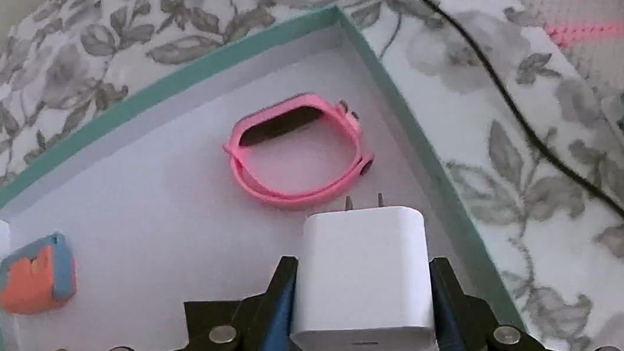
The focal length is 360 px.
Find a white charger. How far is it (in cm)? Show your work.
Pixel: (364, 283)
Endpoints: (295, 284), (430, 277)
Size in pixels = sqrt((430 - 295)**2 + (284 - 277)**2) = 135 px
Actual size ~ 4.0 cm
Distance = focal length * actual size / size in pixels = 360 * 4.0 / 135 = 10.7 cm
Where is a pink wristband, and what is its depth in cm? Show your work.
Pixel: (299, 111)
Endpoints: (235, 180), (360, 127)
Size in pixels = sqrt((360 - 235)**2 + (180 - 127)**2) = 136 px
Actual size ~ 6.1 cm
Distance = focal length * actual size / size in pixels = 360 * 6.1 / 136 = 16.1 cm
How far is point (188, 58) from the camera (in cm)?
21.1
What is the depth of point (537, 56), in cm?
19.1
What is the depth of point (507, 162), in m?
0.167
